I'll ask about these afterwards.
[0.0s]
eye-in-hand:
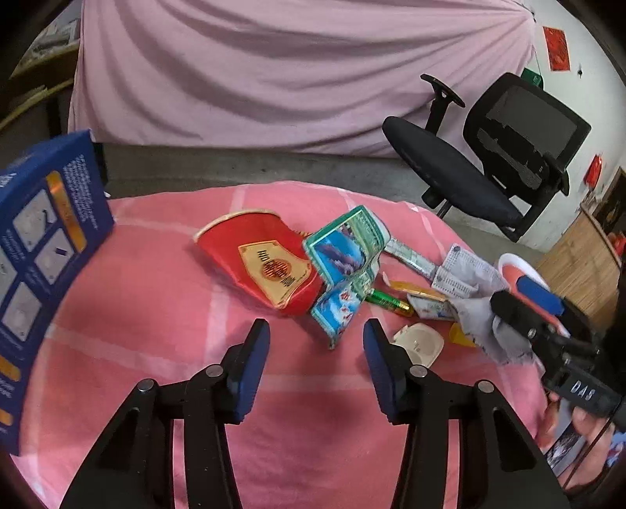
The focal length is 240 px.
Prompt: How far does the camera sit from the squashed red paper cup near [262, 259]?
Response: 13.5 centimetres

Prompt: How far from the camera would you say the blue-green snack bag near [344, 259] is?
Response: 11.3 centimetres

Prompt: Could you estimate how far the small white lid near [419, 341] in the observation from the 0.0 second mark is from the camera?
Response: 13.5 centimetres

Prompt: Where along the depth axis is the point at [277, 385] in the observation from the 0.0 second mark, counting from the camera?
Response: 10.5 centimetres

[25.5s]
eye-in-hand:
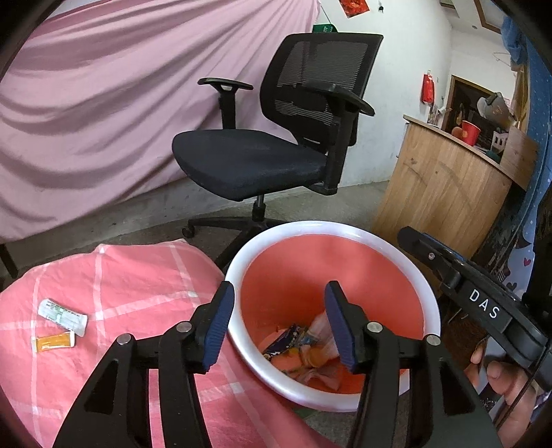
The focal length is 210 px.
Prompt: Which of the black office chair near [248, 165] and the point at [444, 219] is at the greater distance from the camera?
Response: the point at [444, 219]

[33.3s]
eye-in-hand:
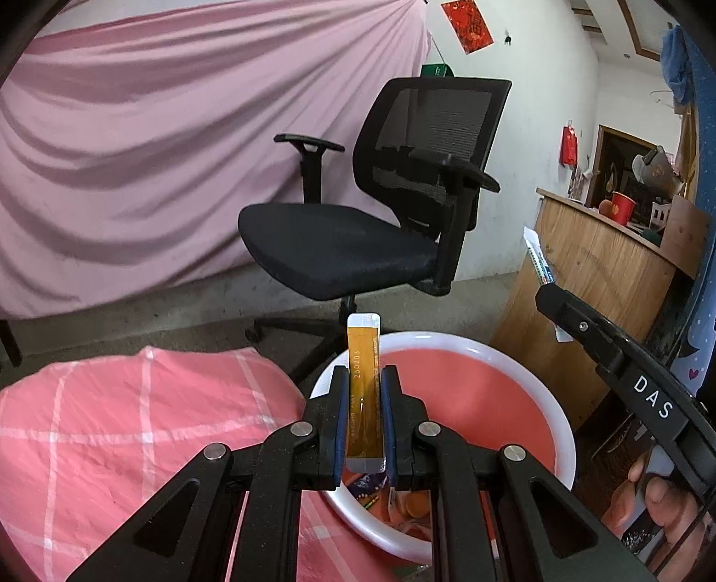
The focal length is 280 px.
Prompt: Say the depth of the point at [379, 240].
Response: 59.1 centimetres

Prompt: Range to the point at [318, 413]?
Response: 8.6 centimetres

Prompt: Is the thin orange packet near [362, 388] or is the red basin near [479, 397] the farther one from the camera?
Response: the red basin

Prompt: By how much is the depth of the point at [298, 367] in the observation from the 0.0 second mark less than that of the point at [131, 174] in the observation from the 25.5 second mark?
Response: 57.6 centimetres

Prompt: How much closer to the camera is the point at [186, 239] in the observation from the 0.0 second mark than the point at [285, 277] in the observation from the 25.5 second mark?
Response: 18.8 centimetres

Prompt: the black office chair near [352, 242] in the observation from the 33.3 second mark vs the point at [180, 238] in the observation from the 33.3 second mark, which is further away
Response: the point at [180, 238] in the observation from the 33.3 second mark

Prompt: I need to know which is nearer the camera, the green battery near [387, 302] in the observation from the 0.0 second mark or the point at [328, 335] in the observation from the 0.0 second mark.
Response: the point at [328, 335] in the observation from the 0.0 second mark

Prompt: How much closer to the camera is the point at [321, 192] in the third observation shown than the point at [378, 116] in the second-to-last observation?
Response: 55.0 centimetres

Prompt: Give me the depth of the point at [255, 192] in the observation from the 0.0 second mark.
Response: 20.1 centimetres

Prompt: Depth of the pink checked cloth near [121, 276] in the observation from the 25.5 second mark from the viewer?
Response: 17.7 centimetres

